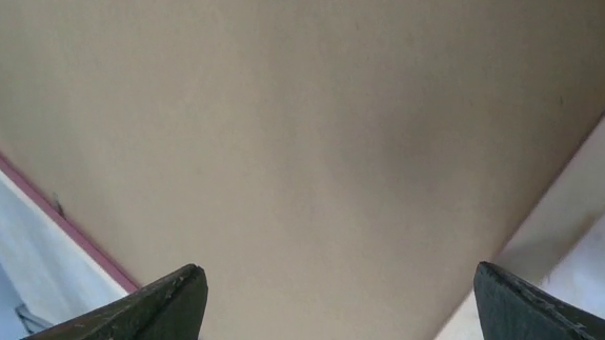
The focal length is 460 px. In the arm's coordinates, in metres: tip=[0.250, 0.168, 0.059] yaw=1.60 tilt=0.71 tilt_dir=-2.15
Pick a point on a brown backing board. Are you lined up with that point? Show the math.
Brown backing board: at (298, 120)
Going straight down, the gripper lands at: (400, 221)
Offset right in the image ≈ -0.048 m
Offset up in the image ≈ 0.032 m
Image right, in the arm's axes = (cos(yaw), sin(yaw)) = (cos(1.60), sin(1.60)) = (-0.029, 1.000)
Image up, in the arm's axes = (-sin(yaw), cos(yaw)) = (-1.000, -0.029)
Move = offset right × image right + offset up × image up = -0.048 × (-0.029, 1.000) + 0.032 × (-1.000, -0.029) = (-0.031, -0.049) m
Target = tip + move = (0.250, 0.168) + (-0.031, -0.049) = (0.219, 0.119) m
Length of the move = √((-0.031)² + (-0.049)²) = 0.058 m
Lined up (within 0.02 m)? 0.058 ≥ 0.02, so no
